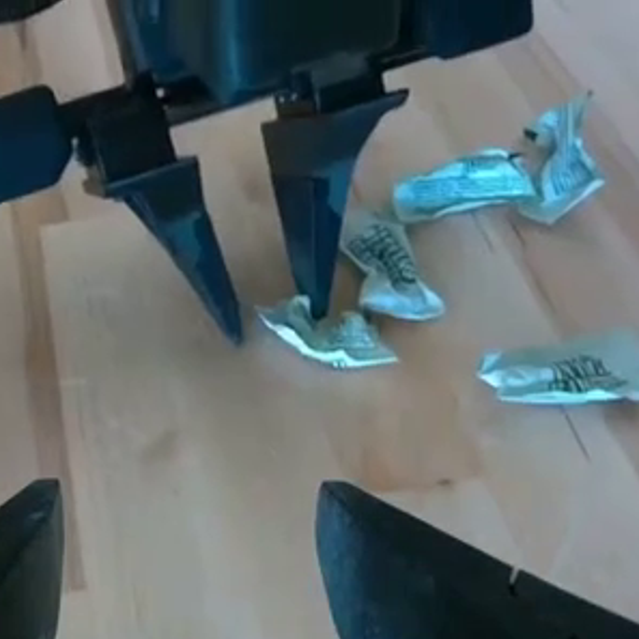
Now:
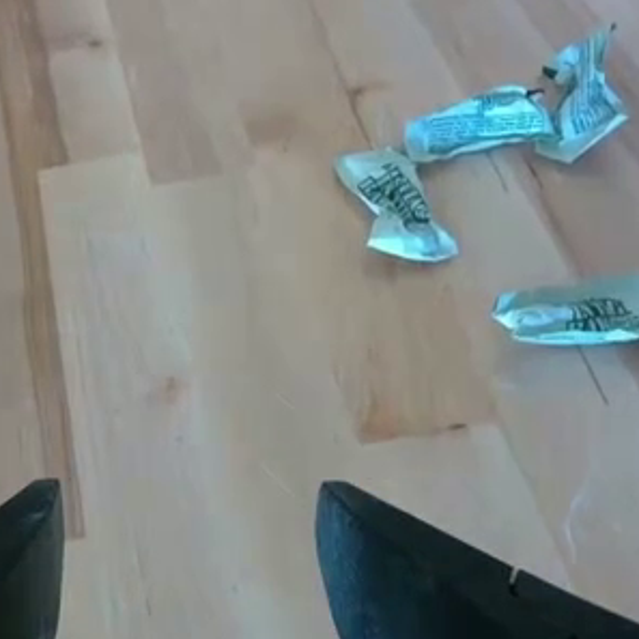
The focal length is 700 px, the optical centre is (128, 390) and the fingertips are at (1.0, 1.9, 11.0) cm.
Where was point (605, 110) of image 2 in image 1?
[583, 174]
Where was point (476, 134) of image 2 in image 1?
[461, 195]
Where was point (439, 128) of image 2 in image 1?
[426, 189]
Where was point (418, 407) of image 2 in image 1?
[407, 463]
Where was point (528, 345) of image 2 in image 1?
[512, 405]
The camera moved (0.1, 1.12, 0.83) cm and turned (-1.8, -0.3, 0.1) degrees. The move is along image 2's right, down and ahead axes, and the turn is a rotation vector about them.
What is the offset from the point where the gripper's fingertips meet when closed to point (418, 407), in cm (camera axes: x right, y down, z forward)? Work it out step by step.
Match in image 1: (407, 463)
Lens distortion: small
Corrected for the turn = (407, 463) rotated by (1.8, 0.3, -0.1) degrees = (411, 440)
Shift in y = 440 - 407 = 33 px
Pixels from centre = 440 - 390 = 50 px
Depth = (focal length * move down - pixels from centre * move ahead) / shift = (700 * 1.12 - 50 * 0.83) / 33 = (784 - 41.5) / 33 = 742.5 / 33 = 22.5 cm
Right of the camera = (x - centre x) * depth / focal length = (418 - 128) * 22.5 / 700 = 9.3 cm
Down from the camera = (y - centre y) * depth / focal length = (407 - 390) * 22.5 / 700 = 0.5 cm
From the fingertips = (right, down, depth) - fingertips = (9.3, 0.5, 22.5) - (1.0, 1.9, 11.0) = (8.3, -1.4, 11.5) cm
Between the fingers? no
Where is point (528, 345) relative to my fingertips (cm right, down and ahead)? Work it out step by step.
Match in image 1: (512, 405)
Lens distortion: small
Corrected for the turn = (512, 405) rotated by (1.8, 0.3, -0.1) degrees = (517, 382)
Shift in y = 382 - 345 = 37 px
Pixels from centre = 382 - 390 = -8 px
Depth = (focal length * move down - pixels from centre * move ahead) / shift = (700 * 1.12 - (-8) * 0.83) / 37 = (784 - (-6.64)) / 37 = 790.64 / 37 = 21.4 cm
Right of the camera: about 12.4 cm
Down from the camera: about -1.4 cm
From the fingertips = (right, down, depth) - fingertips = (12.4, -1.4, 21.4) - (1.0, 1.9, 11.0) = (11.4, -3.3, 10.4) cm
Between the fingers? no
